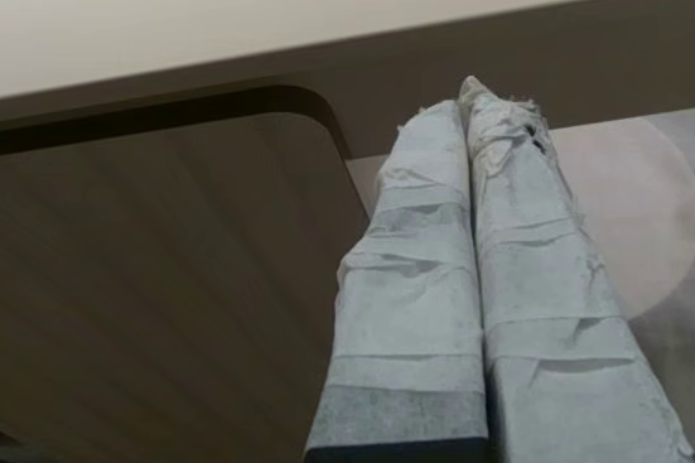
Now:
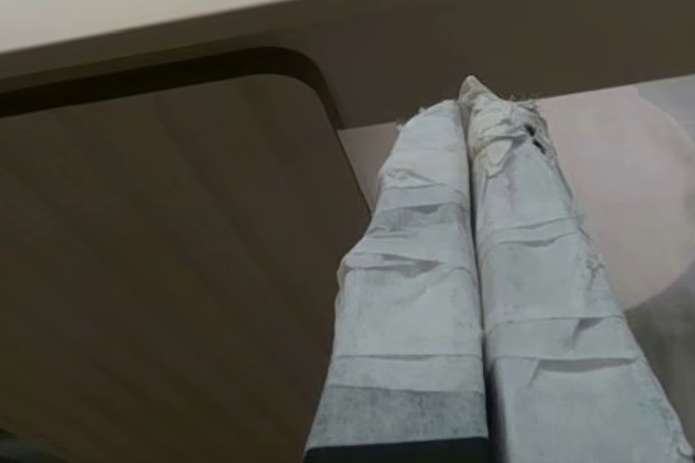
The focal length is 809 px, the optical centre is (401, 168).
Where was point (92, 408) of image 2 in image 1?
[100, 418]
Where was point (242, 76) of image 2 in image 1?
[255, 114]
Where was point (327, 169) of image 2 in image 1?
[333, 198]
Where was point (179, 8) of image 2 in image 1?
[196, 52]
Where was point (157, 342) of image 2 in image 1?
[165, 356]
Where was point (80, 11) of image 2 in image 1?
[101, 54]
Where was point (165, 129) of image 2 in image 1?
[180, 162]
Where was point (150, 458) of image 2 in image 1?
out of view
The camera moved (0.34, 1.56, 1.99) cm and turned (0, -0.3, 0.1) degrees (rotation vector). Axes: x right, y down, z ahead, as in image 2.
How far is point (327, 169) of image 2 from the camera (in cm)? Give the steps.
Match in image 1: (333, 198)
Lens distortion: small
Without the rotation = (333, 198) rotated by (0, 0.3, -0.1) degrees = (337, 198)
Shift in y = 198 − 169 = 29 px
Pixels from centre = 198 − 168 = 30 px
Depth = (focal length × move down − pixels from centre × move ahead) ÷ shift = (809 × 1.56 − 30 × 1.99) ÷ 29 = (1262.04 − 59.7) ÷ 29 = 1202.34 ÷ 29 = 41.5 cm
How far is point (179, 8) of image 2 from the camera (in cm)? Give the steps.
Match in image 1: (196, 52)
Lens distortion: small
Without the rotation = (196, 52) rotated by (0, 0.3, -0.1) degrees = (200, 53)
Shift in y = 53 − 8 = 45 px
Pixels from centre = 53 − 168 = -115 px
Depth = (focal length × move down − pixels from centre × move ahead) ÷ shift = (809 × 1.56 − (-115) × 1.99) ÷ 45 = (1262.04 − (-228.85)) ÷ 45 = 1490.89 ÷ 45 = 33.1 cm
